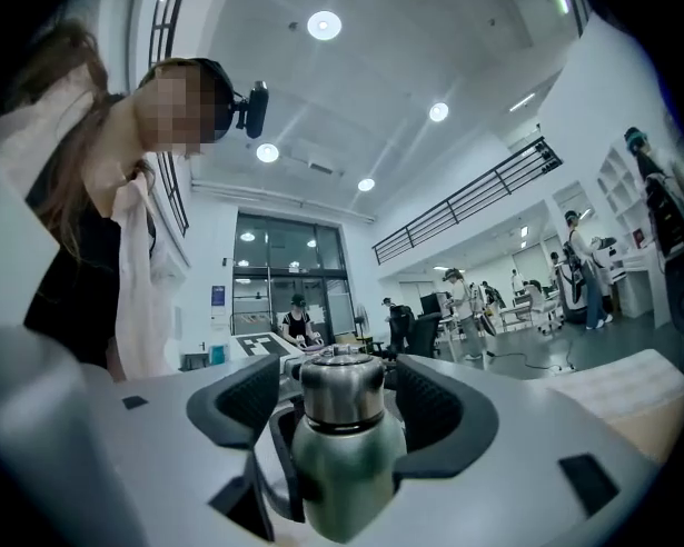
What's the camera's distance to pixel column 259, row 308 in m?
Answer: 3.96m
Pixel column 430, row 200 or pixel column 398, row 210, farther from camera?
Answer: pixel column 398, row 210
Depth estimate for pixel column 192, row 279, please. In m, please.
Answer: 3.27m
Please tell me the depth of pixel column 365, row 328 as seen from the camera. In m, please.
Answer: 4.33m
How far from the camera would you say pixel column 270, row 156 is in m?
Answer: 3.44m
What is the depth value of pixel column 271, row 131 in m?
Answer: 3.22m
